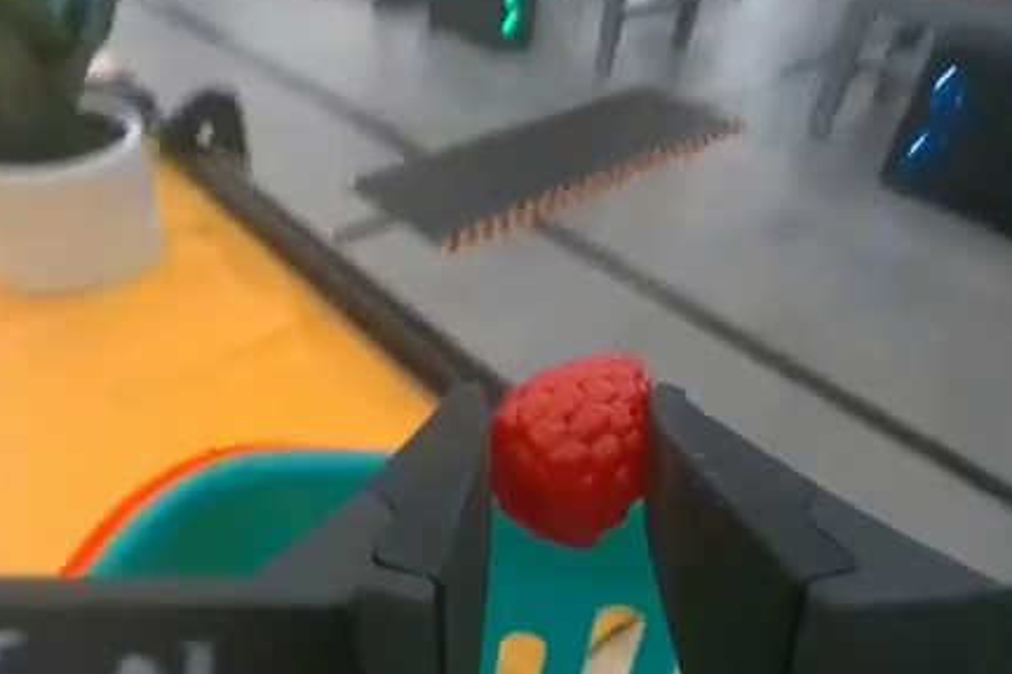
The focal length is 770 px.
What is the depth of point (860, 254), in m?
2.182
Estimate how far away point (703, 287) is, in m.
1.977
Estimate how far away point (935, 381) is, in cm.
175.0
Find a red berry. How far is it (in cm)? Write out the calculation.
Pixel: (569, 449)
Edges: (571, 362), (571, 546)
Apparent size = 546 - 362 = 184 px
Actual size ~ 2.5 cm
Depth = focal length * actual size / apparent size = 770 * 2.5 / 184 = 10.5 cm
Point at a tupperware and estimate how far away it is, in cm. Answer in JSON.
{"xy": [233, 503], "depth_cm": 21.2}
